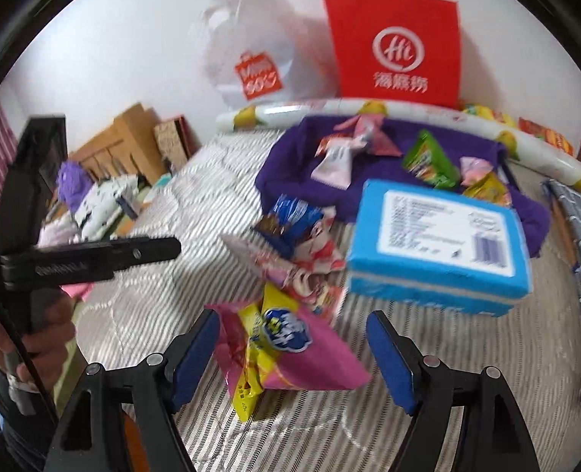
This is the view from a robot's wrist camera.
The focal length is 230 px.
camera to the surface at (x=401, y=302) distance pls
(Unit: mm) 180
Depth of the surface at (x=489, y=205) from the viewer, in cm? 15.2
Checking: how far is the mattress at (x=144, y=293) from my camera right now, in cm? 24.3
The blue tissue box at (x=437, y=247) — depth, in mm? 142
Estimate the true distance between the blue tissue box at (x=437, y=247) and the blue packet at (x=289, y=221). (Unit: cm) 13.3
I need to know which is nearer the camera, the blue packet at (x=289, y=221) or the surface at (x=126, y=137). blue packet at (x=289, y=221)
